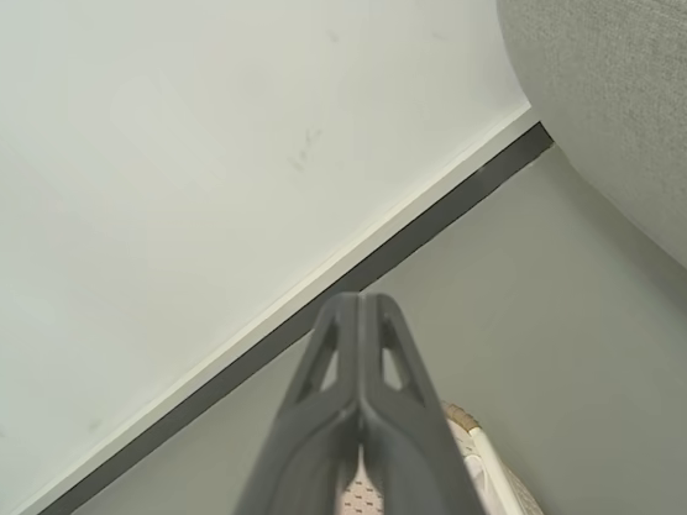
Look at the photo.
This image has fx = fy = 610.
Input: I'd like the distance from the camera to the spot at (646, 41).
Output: Somewhere near 27.8 cm.
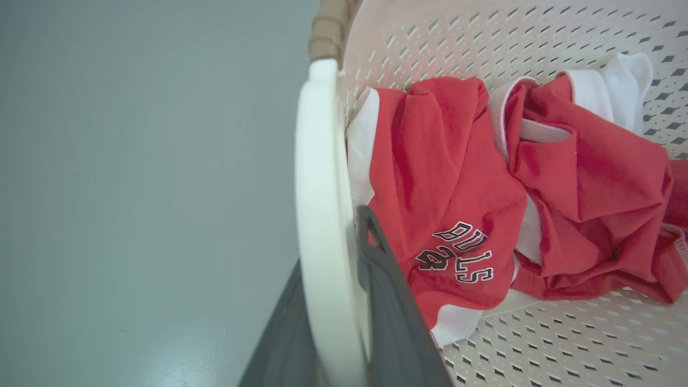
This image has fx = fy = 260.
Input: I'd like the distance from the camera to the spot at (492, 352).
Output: Somewhere near 16.4 cm.
